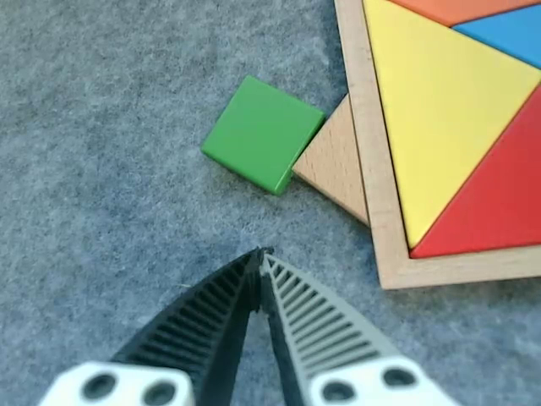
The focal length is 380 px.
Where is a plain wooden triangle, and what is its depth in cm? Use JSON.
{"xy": [336, 161], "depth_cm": 13.8}
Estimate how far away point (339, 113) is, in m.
0.14
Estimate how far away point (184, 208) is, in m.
0.16
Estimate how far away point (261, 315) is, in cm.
14.3
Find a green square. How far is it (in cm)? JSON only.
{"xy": [264, 134], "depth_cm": 14.5}
